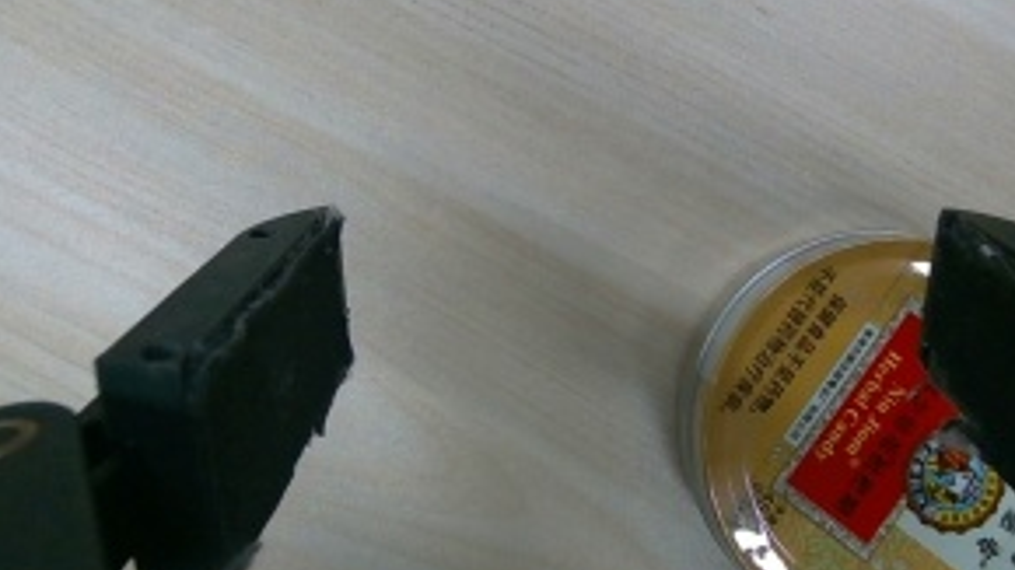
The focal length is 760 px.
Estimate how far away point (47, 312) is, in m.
0.144
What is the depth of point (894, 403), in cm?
12.8
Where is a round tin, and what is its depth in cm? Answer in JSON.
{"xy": [866, 519], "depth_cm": 12.7}
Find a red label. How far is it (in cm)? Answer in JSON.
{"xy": [845, 477], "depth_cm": 12.7}
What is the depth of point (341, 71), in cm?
14.9
